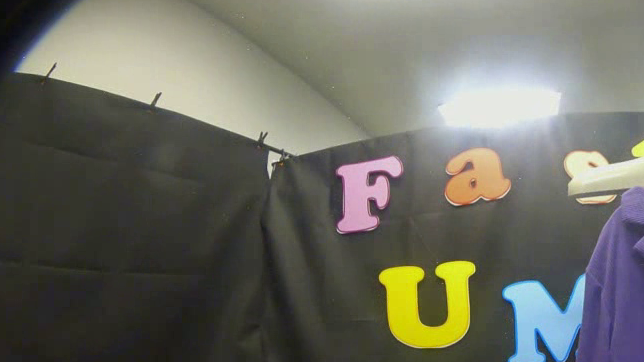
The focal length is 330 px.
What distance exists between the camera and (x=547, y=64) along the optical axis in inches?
82.36

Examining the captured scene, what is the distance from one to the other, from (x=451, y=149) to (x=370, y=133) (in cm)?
246.4

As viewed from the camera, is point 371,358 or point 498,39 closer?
point 371,358

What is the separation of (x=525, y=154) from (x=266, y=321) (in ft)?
3.805

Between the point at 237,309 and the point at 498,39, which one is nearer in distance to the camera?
the point at 237,309

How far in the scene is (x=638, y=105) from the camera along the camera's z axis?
209.3cm

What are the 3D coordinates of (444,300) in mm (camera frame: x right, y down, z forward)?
(372, 422, 896)

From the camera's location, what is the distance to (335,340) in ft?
3.223

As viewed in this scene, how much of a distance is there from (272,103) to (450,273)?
5.632 ft

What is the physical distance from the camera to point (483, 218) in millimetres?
960

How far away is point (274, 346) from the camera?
3.435 ft

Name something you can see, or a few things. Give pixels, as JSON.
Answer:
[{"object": "grey-white ceiling", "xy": [582, 22]}, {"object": "plain white room wall", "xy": [172, 71]}]

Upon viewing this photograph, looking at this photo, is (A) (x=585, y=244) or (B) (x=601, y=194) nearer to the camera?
(B) (x=601, y=194)

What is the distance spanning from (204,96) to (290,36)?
3.021ft

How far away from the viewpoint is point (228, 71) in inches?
72.58

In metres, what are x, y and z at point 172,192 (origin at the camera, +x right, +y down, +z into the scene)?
(-0.527, 0.008, 1.067)

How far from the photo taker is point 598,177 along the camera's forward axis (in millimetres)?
357

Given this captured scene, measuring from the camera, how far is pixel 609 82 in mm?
1995
